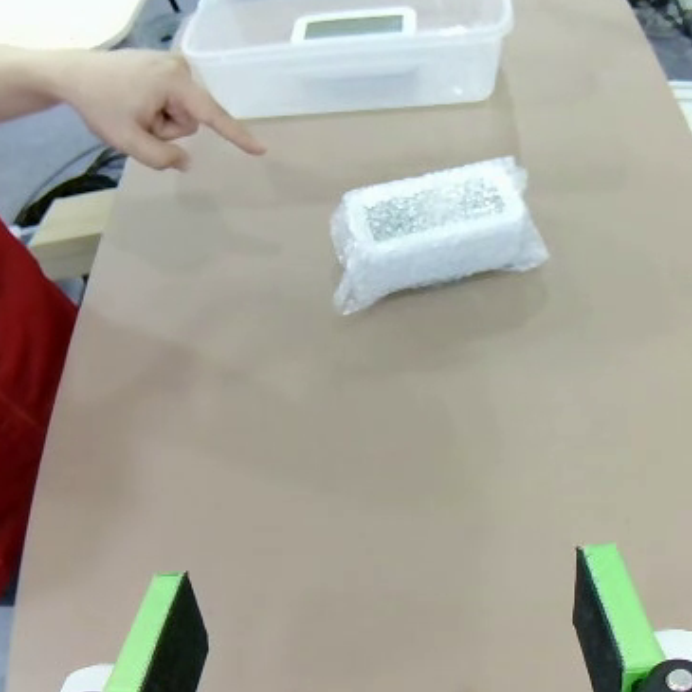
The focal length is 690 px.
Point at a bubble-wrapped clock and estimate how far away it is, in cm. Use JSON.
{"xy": [435, 232], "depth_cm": 51.8}
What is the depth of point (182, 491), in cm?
49.3
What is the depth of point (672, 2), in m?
2.136
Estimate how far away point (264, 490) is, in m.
0.487
